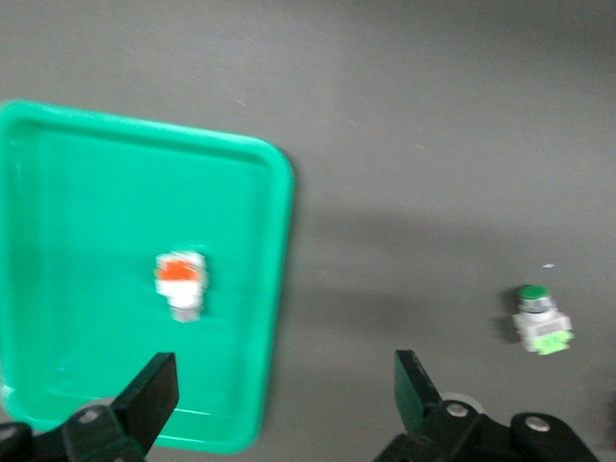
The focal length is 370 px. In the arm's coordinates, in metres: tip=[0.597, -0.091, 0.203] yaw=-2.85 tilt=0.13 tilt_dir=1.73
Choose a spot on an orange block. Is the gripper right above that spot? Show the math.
Orange block: at (181, 281)
Where the gripper would land: (303, 252)
Offset right in the image ≈ -0.113 m
Offset up in the image ≈ -0.017 m
Image right, in the arm's axes = (cos(yaw), sin(yaw)) = (cos(-2.85), sin(-2.85)) = (-0.958, -0.287)
Image up, in the arm's axes = (-sin(yaw), cos(yaw)) = (0.287, -0.958)
Move = offset right × image right + offset up × image up = -0.113 × (-0.958, -0.287) + (-0.017) × (0.287, -0.958) = (0.103, 0.049) m
Target = tip + move = (0.597, -0.091) + (0.103, 0.049) = (0.700, -0.042) m
Distance to move = √(0.103² + 0.049²) = 0.114 m
Lined up (within 0.02 m)? 0.114 ≥ 0.02, so no
